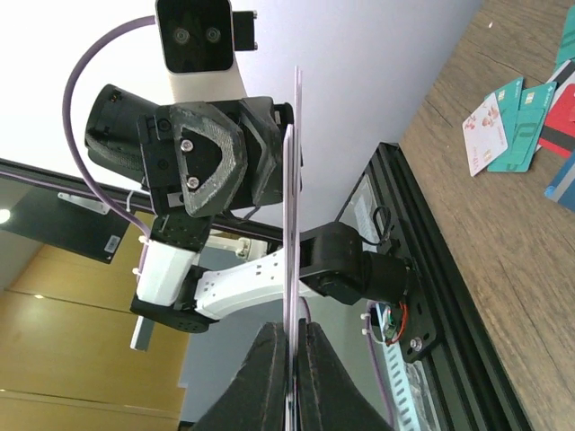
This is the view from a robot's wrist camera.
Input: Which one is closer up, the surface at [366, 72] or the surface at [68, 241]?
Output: surface at [366, 72]
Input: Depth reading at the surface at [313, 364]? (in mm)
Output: 69
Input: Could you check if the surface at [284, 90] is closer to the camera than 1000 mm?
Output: yep
